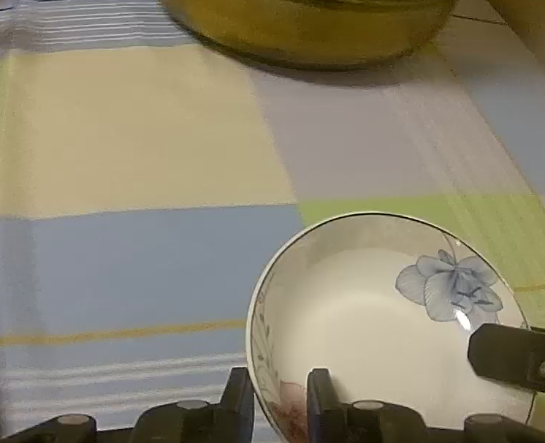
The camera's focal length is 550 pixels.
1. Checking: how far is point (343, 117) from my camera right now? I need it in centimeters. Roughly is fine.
Roughly 36cm.
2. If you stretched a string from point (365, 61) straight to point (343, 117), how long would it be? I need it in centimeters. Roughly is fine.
Straight line: 5cm.
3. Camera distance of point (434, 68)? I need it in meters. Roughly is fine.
0.42m or so.
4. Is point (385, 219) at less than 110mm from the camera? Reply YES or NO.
NO.
